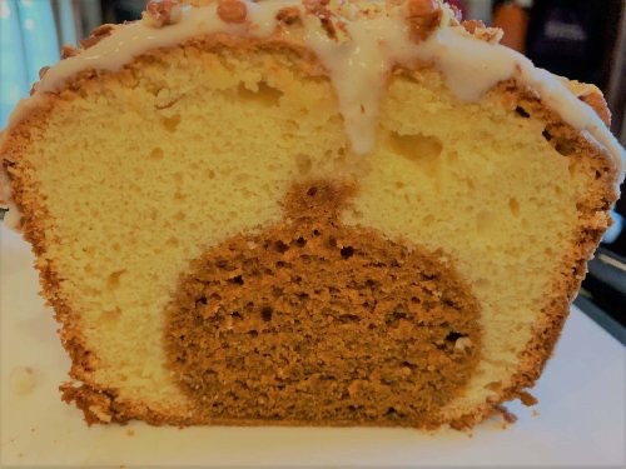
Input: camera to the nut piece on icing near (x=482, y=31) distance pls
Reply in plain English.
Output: By my estimate, the nut piece on icing near (x=482, y=31) is 18.1 cm from the camera.
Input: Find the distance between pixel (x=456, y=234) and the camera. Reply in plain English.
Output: The camera is separated from pixel (x=456, y=234) by 19.2 cm.
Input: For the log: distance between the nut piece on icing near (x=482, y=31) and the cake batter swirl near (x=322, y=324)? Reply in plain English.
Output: The actual distance between the nut piece on icing near (x=482, y=31) and the cake batter swirl near (x=322, y=324) is close to 6.3 cm.
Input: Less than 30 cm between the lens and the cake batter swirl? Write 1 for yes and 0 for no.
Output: 1
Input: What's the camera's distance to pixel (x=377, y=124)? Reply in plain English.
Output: The camera sees pixel (x=377, y=124) at a depth of 18.3 cm.
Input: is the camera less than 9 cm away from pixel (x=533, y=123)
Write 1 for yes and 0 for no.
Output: 0
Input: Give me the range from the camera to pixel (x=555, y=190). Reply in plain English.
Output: The z-distance from the camera to pixel (x=555, y=190) is 18.7 cm.
